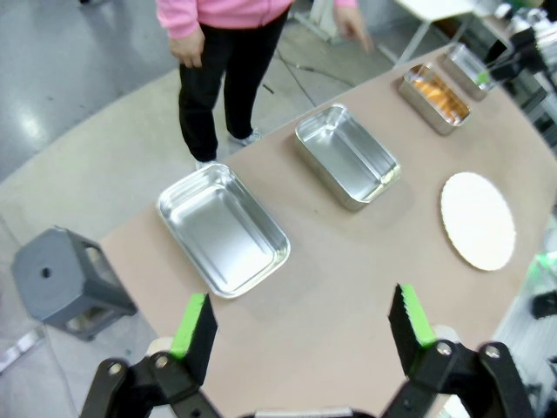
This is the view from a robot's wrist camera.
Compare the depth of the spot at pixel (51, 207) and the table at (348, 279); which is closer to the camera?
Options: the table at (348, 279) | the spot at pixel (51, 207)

the table at (348, 279)

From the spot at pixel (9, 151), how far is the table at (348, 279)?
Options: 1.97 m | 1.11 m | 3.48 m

1.97 m

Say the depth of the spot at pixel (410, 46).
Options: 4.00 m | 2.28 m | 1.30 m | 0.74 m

1.30 m

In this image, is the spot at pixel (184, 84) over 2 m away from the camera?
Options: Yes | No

No

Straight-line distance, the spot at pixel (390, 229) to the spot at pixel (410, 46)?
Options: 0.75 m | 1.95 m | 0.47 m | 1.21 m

1.21 m

